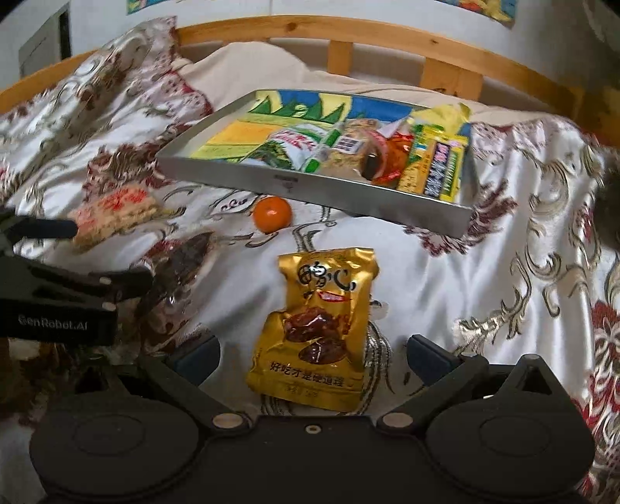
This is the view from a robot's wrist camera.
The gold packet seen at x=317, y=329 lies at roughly 16.2 cm from the camera.
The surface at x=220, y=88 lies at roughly 45.8 cm from the camera.
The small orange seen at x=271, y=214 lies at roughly 23.9 cm from the camera.
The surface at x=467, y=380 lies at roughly 7.1 cm from the camera.
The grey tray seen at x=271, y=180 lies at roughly 26.5 cm from the camera.
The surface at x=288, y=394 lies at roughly 14.7 cm from the camera.
